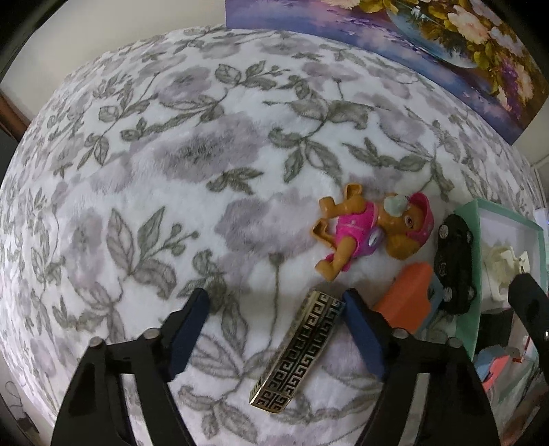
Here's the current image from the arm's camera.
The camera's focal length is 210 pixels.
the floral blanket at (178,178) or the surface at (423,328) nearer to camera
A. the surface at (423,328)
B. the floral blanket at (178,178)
A. the surface at (423,328)
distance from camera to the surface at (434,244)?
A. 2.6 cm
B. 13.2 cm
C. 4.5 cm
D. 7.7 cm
B. 13.2 cm
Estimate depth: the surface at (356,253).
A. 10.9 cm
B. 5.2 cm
A. 10.9 cm
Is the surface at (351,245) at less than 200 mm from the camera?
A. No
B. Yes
B. Yes
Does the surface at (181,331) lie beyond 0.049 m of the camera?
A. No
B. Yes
B. Yes
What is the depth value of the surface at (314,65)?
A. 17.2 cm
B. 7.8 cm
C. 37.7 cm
A. 17.2 cm
